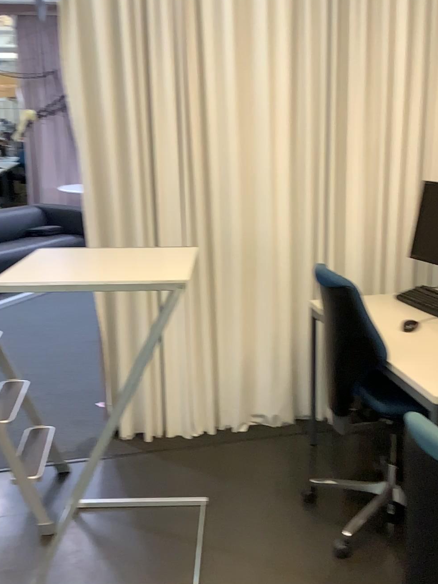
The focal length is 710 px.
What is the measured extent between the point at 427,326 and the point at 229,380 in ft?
3.84

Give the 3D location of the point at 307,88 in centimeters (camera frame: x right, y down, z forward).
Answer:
(41, -94, 330)

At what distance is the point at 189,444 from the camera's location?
11.7 ft

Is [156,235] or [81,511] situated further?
[156,235]

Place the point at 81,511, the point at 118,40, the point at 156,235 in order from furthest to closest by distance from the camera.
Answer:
the point at 156,235 → the point at 118,40 → the point at 81,511

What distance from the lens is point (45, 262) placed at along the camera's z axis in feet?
7.89

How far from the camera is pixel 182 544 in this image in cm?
267

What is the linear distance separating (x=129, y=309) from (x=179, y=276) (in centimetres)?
130

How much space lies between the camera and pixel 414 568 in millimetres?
1608

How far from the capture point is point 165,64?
3.17 metres

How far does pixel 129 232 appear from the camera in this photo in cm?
340

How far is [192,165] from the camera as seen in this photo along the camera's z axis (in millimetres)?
3319

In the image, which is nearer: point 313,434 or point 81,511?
point 81,511

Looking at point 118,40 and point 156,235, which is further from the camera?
point 156,235

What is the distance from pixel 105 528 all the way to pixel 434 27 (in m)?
2.66

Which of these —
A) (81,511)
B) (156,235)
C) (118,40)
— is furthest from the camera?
(156,235)

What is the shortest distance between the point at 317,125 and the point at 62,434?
6.58ft

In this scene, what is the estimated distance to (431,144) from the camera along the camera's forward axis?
11.4 ft

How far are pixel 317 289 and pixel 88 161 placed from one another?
4.38ft

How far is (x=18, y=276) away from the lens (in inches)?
91.4

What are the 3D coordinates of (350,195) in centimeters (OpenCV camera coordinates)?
(64, -47, 346)

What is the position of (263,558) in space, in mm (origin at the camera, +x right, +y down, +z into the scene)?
(162, 973, 2596)

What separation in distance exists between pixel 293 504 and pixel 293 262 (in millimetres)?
1169
